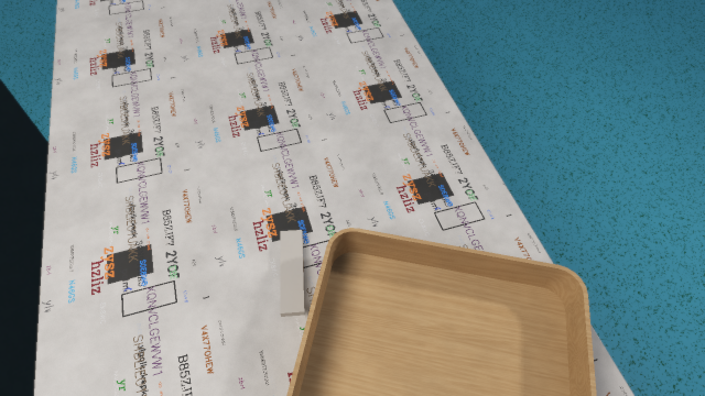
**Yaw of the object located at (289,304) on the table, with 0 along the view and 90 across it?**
6°.

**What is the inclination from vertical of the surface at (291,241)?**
90°.

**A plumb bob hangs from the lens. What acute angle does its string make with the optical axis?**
35°.

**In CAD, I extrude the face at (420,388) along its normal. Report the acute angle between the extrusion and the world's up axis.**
0°.

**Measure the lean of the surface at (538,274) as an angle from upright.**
0°.

